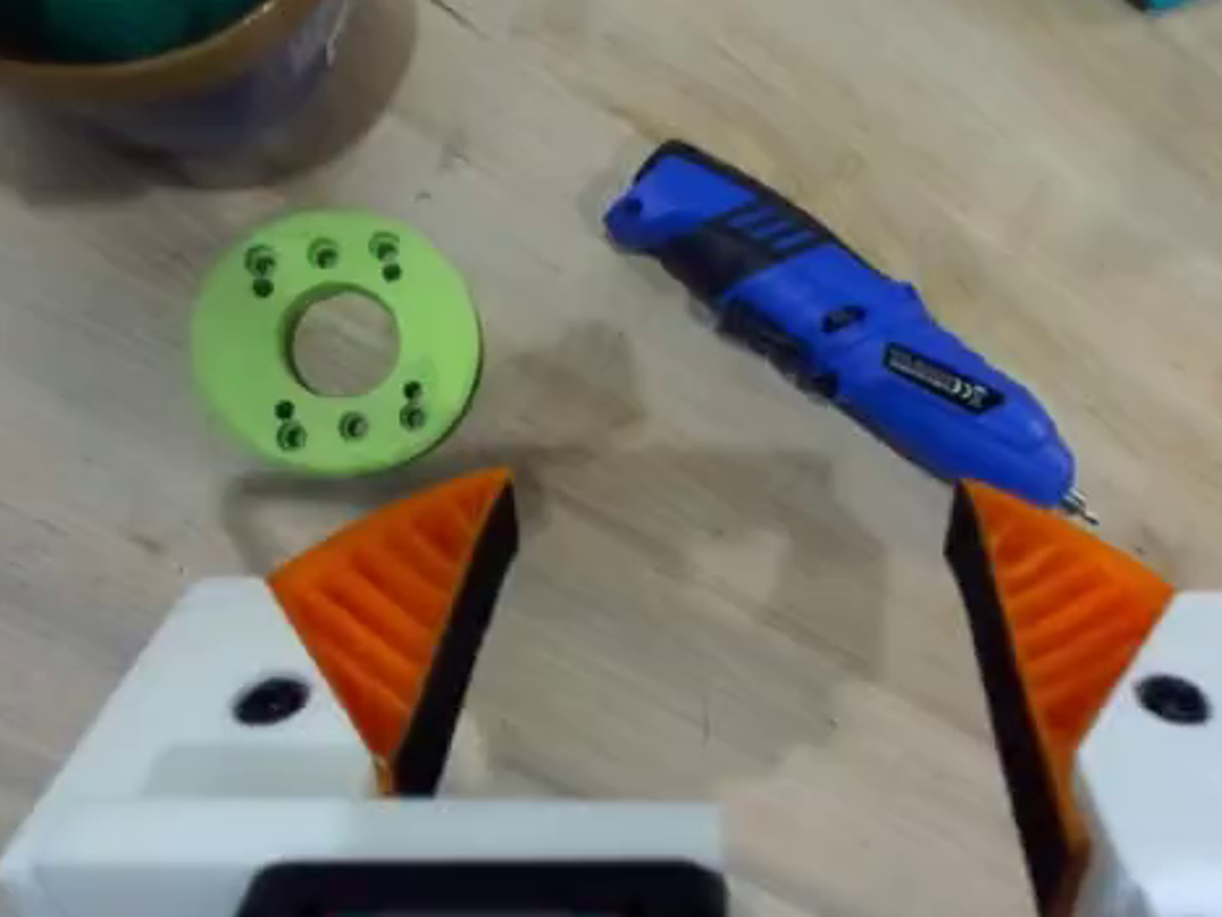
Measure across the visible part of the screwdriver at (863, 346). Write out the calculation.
True size: about 5.1 cm
Edge pixels: (825, 401), (907, 286)
Size in the image = sqrt((907 - 825)^2 + (401 - 286)^2) = 141 px
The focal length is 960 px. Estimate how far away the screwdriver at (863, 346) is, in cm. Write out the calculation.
Depth = focal length * true size / size in the image = 960 * 5.1 / 141 = 34.7 cm
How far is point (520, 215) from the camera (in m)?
0.35
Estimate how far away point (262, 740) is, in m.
0.11
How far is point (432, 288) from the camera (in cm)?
31.9
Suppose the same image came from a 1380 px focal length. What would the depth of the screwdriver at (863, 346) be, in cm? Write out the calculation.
Depth = focal length * true size / size in the image = 1380 * 5.1 / 141 = 49.9 cm
